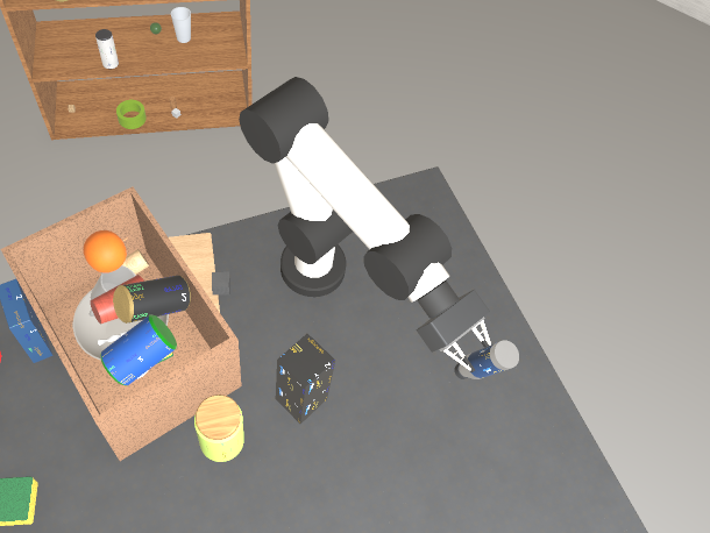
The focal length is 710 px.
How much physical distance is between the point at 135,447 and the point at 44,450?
16.9 centimetres

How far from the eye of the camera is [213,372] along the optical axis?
124.8cm

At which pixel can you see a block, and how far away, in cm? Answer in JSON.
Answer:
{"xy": [220, 283], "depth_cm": 146.0}

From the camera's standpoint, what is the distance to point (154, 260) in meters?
1.48

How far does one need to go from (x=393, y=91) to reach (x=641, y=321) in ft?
4.16

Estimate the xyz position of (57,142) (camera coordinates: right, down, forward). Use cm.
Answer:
(-109.5, -45.7, 256.3)

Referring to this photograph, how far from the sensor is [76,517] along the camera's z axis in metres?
1.24

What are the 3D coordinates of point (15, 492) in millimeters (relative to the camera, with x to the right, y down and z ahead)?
(-584, 390, 1212)

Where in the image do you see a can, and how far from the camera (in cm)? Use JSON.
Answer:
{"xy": [151, 298], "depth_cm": 120.9}

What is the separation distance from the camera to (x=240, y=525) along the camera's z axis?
1.27 metres

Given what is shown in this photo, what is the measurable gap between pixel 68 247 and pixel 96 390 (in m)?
0.28

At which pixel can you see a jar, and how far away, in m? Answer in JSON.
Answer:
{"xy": [219, 427], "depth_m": 1.204}

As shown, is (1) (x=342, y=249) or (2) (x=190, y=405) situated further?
(1) (x=342, y=249)

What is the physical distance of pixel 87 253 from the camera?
50.46 inches

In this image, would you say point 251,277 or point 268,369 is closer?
point 268,369

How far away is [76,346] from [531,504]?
0.92m

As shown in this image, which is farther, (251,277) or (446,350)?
(251,277)

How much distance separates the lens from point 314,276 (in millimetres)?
1490

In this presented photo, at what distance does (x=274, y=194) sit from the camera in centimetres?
255.0

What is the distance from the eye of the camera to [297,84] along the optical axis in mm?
1213
